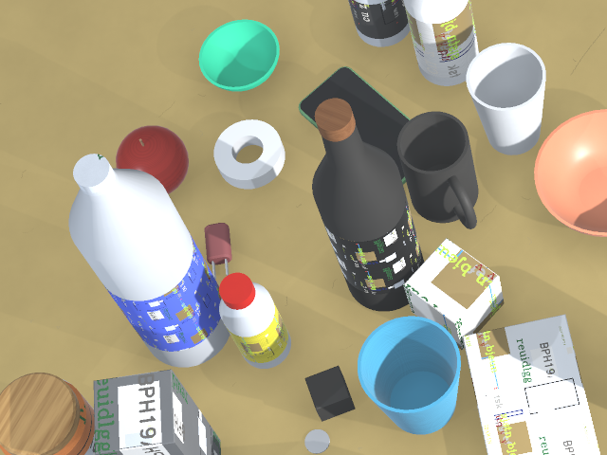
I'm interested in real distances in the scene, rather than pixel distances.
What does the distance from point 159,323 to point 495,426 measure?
31.0 centimetres

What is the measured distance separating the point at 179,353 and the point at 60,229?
0.701 feet

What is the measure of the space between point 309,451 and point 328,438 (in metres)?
0.021

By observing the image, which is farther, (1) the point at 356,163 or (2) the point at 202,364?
(2) the point at 202,364

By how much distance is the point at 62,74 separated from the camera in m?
1.716

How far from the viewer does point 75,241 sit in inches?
52.93

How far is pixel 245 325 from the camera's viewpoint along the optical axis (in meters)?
1.436

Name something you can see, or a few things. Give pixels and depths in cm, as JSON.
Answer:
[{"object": "bottle", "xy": [364, 211], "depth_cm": 135.3}, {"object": "box", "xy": [454, 291], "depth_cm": 145.1}]

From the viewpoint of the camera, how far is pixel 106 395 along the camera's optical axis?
134.0 centimetres

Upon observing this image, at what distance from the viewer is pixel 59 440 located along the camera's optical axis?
136.3 centimetres

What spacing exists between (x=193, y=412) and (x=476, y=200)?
35.9 centimetres

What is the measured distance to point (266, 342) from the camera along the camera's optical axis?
147.1cm

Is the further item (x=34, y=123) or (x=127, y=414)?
(x=34, y=123)

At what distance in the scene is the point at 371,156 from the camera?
4.384ft

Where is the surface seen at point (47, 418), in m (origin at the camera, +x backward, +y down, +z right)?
(-1.373, 0.162, -0.217)

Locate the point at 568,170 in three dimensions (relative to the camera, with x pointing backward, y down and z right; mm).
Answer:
(-1544, -55, 252)

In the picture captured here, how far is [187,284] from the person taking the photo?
141.5cm

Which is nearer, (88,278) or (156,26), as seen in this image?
(88,278)
